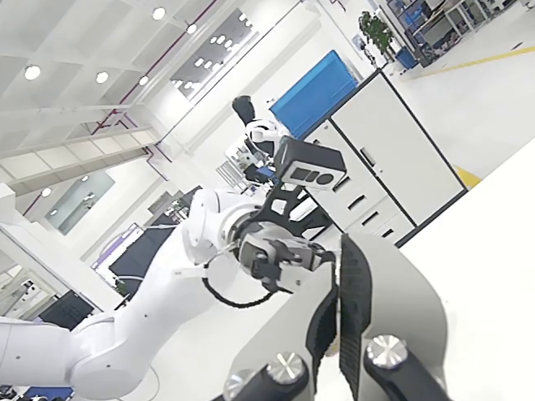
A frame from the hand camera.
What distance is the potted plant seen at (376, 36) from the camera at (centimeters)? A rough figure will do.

614 cm

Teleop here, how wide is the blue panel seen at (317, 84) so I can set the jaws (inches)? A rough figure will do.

11 in

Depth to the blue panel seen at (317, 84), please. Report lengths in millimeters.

2381 mm

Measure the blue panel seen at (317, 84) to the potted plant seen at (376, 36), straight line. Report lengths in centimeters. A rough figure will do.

460 cm

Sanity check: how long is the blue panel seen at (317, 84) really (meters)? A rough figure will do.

0.52 m

